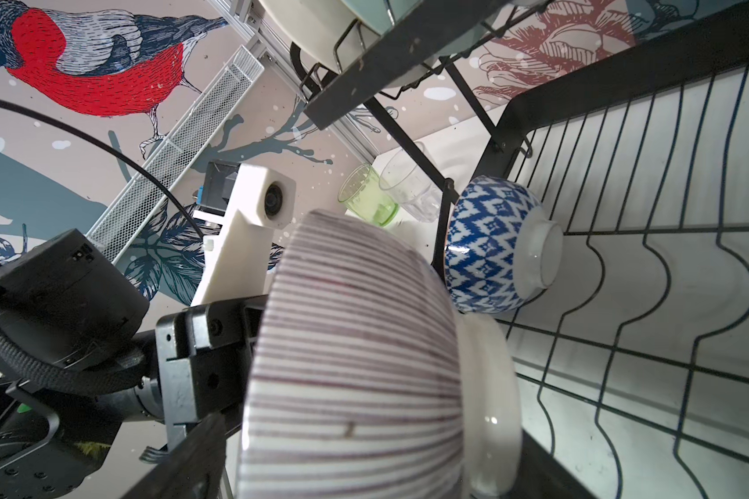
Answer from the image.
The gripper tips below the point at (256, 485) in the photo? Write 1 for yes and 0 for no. 0
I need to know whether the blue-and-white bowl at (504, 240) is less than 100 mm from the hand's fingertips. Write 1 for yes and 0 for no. 0
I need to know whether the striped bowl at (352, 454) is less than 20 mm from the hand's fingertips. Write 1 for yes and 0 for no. 0
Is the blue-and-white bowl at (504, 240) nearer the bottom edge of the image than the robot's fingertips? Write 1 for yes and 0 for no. 0
